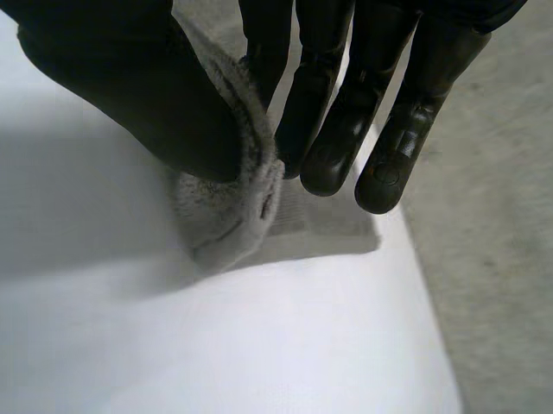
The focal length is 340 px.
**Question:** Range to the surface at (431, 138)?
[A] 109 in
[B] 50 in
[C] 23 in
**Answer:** [C]

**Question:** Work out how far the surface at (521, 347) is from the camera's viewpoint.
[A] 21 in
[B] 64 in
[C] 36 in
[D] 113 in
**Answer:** [A]

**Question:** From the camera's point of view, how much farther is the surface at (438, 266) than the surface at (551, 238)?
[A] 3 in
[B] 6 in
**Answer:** [A]

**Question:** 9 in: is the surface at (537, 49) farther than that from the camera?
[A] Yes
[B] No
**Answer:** [A]

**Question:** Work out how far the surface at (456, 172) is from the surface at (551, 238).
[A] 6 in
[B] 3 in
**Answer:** [A]

